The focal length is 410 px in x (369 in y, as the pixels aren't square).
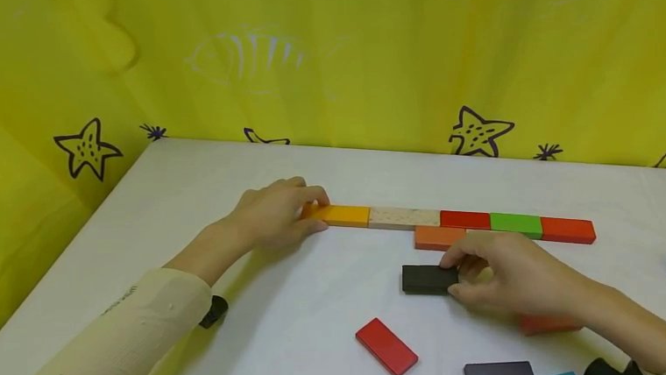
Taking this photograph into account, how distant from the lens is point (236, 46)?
524 mm

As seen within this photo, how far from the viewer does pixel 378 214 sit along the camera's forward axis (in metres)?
0.526

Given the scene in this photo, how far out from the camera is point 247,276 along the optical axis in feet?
1.588

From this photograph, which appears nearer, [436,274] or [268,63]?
[436,274]

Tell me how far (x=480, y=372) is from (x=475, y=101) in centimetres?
36.0

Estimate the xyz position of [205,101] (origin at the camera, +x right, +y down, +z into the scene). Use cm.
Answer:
(-18.5, -13.7, 62.0)

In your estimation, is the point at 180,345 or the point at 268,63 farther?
the point at 268,63

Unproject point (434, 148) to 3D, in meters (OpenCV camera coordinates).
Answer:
(0.152, -0.064, 0.612)

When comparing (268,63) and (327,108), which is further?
(327,108)

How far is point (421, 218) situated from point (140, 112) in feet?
1.519

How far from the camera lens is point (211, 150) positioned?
0.654 m

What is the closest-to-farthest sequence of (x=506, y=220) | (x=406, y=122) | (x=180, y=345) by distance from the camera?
(x=180, y=345) → (x=506, y=220) → (x=406, y=122)

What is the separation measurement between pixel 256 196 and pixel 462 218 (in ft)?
0.828

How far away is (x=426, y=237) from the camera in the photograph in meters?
0.495

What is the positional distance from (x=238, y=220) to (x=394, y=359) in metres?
0.217

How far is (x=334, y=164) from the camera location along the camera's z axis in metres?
0.613

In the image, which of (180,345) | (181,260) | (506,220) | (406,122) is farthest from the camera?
(406,122)

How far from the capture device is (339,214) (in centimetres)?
53.0

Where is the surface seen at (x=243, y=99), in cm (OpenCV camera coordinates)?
(-12.6, -13.8, 60.4)

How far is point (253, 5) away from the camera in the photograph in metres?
0.486

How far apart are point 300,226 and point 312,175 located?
0.407 ft

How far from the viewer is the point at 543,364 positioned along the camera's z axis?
369mm

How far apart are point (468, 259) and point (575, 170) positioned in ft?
0.853
